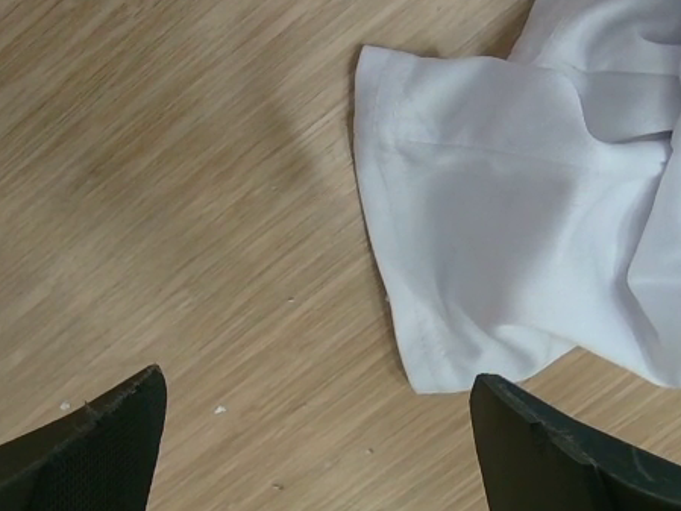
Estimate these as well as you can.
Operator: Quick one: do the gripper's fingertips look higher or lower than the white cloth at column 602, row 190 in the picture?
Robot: Lower
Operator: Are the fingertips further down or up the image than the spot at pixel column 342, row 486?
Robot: Up
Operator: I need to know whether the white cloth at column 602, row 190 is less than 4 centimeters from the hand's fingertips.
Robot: No
